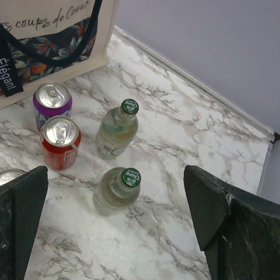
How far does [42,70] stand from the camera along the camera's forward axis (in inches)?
17.81

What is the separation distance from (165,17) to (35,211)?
58.6 centimetres

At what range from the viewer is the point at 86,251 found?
0.40m

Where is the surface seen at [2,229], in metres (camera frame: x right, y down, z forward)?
(-0.055, 0.036, 0.089)

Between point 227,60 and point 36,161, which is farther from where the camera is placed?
point 227,60

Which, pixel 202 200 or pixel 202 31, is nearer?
pixel 202 200

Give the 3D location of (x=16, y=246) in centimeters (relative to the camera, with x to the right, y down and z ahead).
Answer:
(-5.6, 4.9, 10.0)

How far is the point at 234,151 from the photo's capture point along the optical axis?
0.60 meters

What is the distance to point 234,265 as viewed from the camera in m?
0.09

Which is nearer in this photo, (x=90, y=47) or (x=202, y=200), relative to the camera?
(x=202, y=200)

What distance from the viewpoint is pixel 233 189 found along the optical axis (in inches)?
4.03

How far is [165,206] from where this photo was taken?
48.2 centimetres

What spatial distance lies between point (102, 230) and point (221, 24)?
0.52 meters

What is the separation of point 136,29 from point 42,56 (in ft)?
1.16

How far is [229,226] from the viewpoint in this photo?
89mm

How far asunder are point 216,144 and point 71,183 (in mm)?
367

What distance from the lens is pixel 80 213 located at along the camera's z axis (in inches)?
16.59
